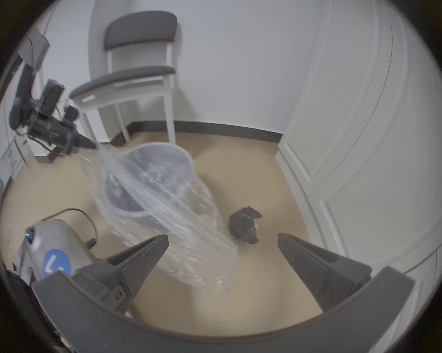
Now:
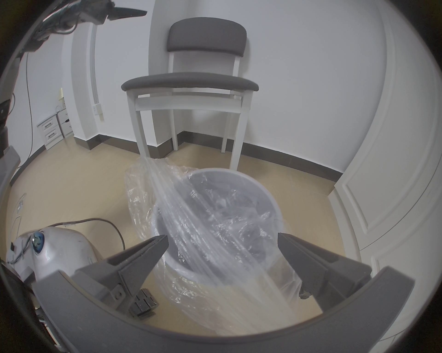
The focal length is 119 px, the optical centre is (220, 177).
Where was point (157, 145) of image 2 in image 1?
[108, 140]
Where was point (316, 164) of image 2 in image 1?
[261, 130]
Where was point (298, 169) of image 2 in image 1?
[244, 137]
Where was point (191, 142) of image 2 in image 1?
[142, 131]
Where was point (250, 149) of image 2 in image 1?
[195, 126]
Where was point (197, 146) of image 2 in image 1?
[147, 133]
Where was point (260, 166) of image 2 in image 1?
[207, 140]
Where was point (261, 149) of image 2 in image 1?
[206, 124]
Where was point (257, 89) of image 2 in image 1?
[173, 72]
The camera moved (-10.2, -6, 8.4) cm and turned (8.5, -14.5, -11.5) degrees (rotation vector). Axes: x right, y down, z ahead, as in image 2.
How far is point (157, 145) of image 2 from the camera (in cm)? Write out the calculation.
In image 1: (108, 140)
Lens distortion: too large to triangulate
Estimated depth ≈ 62.8 cm
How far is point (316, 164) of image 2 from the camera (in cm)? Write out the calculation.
In image 1: (261, 130)
Lens distortion: too large to triangulate
Estimated depth ≈ 69.5 cm
